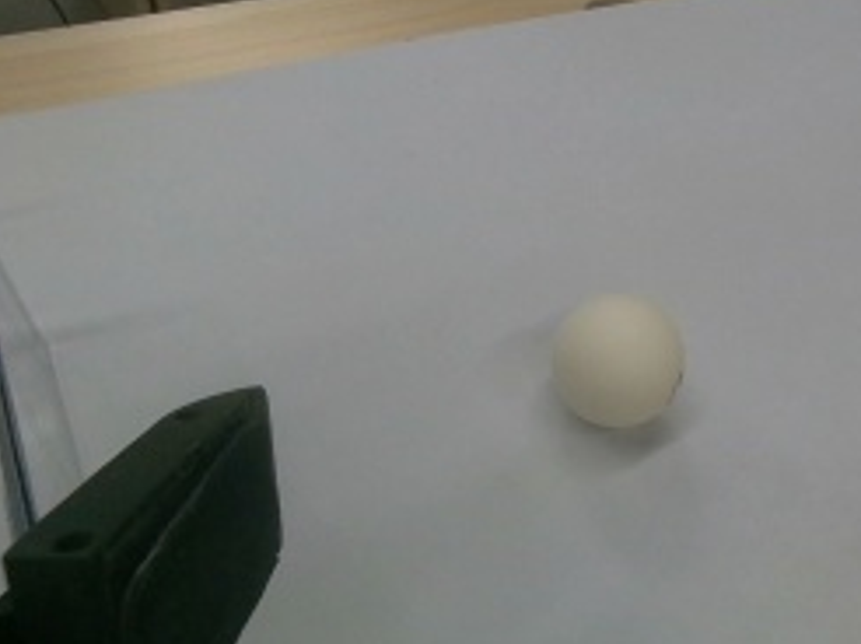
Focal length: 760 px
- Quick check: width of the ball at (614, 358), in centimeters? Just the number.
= 3.8
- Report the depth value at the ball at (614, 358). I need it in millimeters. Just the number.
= 214
